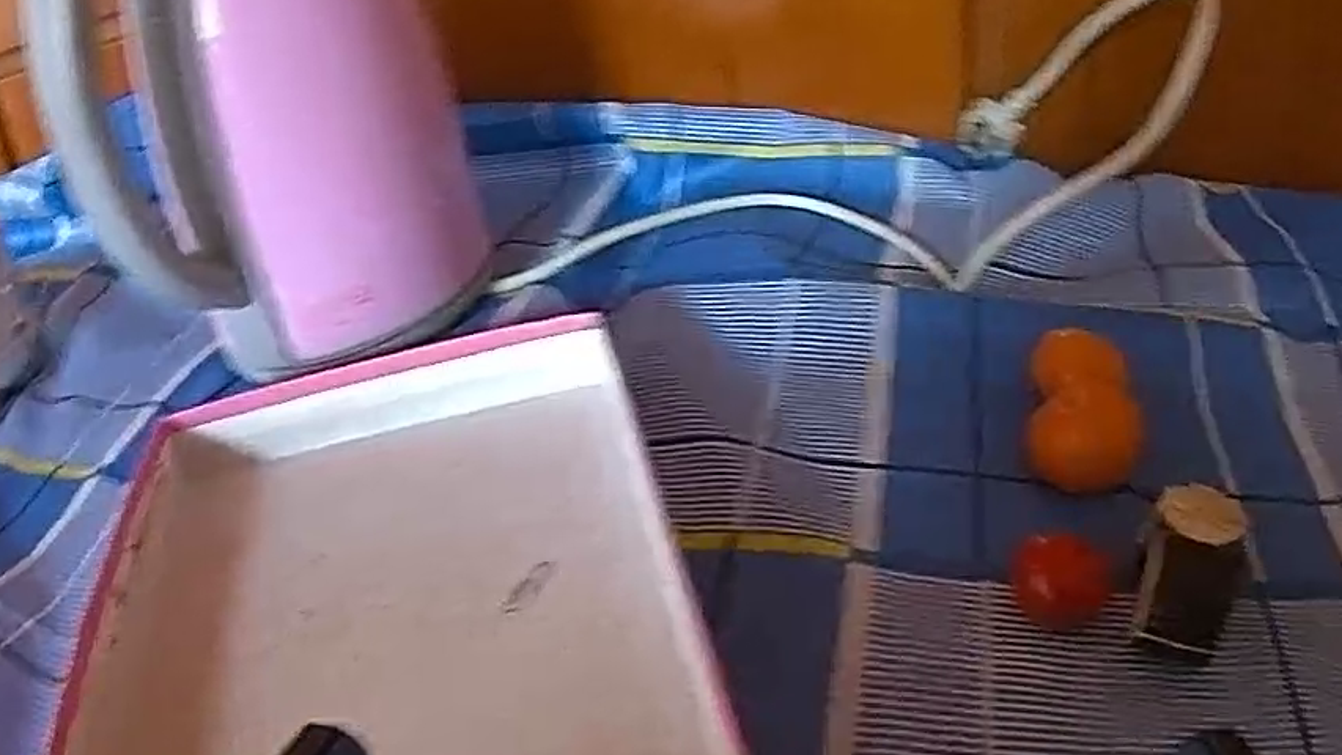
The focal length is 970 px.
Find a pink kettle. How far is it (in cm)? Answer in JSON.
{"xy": [324, 222], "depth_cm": 35.9}
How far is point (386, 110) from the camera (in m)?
0.358
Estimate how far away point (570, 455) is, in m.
0.339
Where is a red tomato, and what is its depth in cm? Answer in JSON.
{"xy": [1059, 578], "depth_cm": 26.7}
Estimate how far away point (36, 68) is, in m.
0.248
